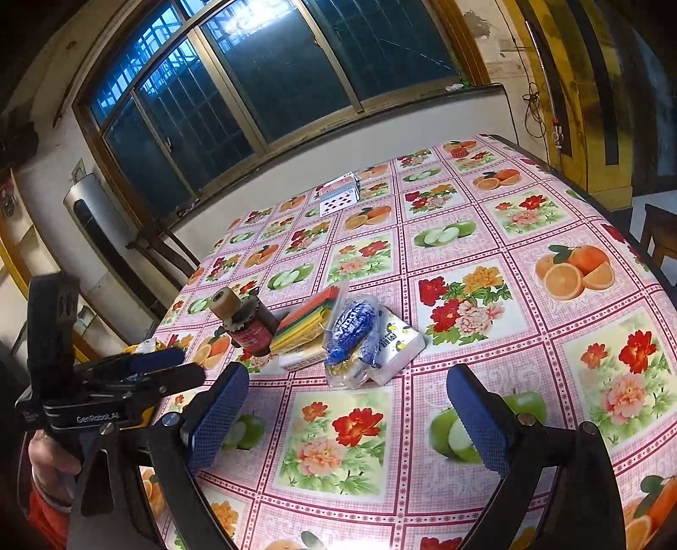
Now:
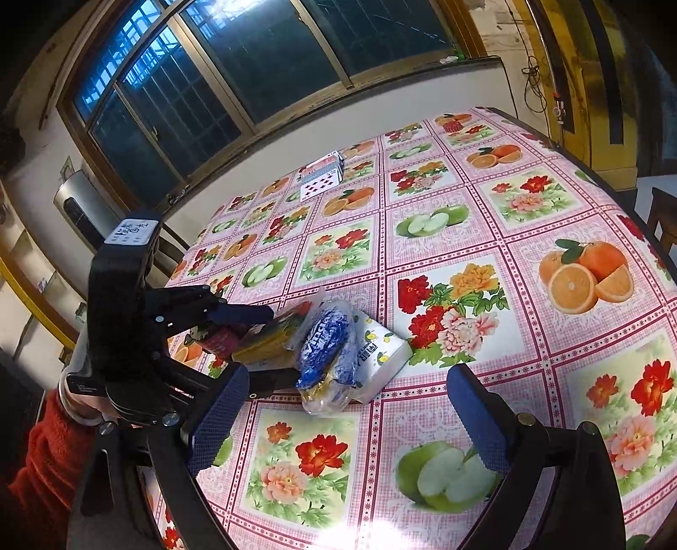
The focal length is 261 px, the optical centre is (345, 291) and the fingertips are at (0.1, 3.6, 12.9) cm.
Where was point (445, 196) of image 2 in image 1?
[455, 214]
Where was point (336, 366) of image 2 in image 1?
[361, 348]
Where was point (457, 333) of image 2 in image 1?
[471, 318]
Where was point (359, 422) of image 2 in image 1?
[392, 394]
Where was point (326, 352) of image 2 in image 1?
[354, 335]
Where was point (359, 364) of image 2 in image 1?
[380, 349]
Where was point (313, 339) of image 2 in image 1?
[345, 324]
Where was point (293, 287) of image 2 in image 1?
[322, 288]
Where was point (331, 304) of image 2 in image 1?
[360, 298]
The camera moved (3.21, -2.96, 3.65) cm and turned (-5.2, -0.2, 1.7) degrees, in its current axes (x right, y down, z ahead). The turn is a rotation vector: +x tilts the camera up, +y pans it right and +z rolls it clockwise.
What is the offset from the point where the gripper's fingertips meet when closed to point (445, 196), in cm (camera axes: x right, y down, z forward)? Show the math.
In image 1: (455, 214)
Lens distortion: too large to triangulate
Depth ~ 29.4 cm
Right of the camera ~ 12.5 cm
Down from the camera ~ -11.8 cm
Offset = (right, down, depth) - fingertips = (12.5, -11.8, 29.4) - (0.1, 3.6, 12.9) = (12.4, -15.4, 16.5) cm
Would the fingertips close on that exact spot? no
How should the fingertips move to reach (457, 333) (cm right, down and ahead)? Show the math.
In image 1: (471, 318)
Lens distortion: small
Corrected for the turn = (471, 318) rotated by (5.2, 0.2, -1.7) degrees = (472, 291)
Parallax in y = 291 - 333 = -42 px
Pixels from centre = 291 - 291 = 0 px
Depth = (focal length * move down - pixels from centre * move ahead) / parallax = (261 * (-2.96) - 0 * 3.65) / (-42) = (-772.56 - 0) / (-42) = -772.56 / (-42) = 18.4 cm
Right of the camera ~ 8.5 cm
Down from the camera ~ 3.2 cm
Offset = (right, down, depth) - fingertips = (8.5, 3.2, 18.4) - (0.1, 3.6, 12.9) = (8.4, -0.4, 5.5) cm
Would the fingertips close on that exact spot? no
